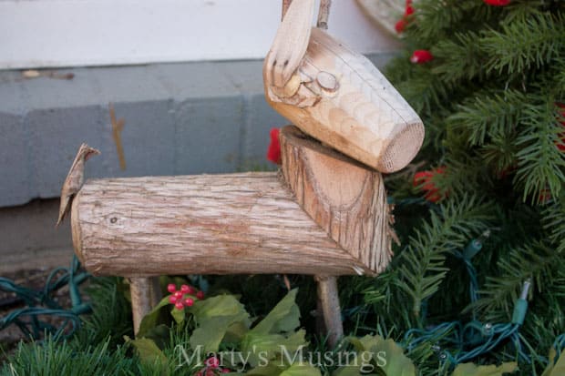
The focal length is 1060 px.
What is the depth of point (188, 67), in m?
1.41
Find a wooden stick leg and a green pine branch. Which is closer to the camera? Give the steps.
Wooden stick leg: at (330, 308), depth: about 105.0 cm
Green pine branch: at (436, 248), depth: about 116.9 cm
Comparison: 105.0 < 116.9
Closer: wooden stick leg
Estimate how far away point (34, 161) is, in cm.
130.5
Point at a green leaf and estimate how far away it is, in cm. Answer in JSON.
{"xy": [275, 332], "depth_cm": 101.0}
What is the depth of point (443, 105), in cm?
126.0
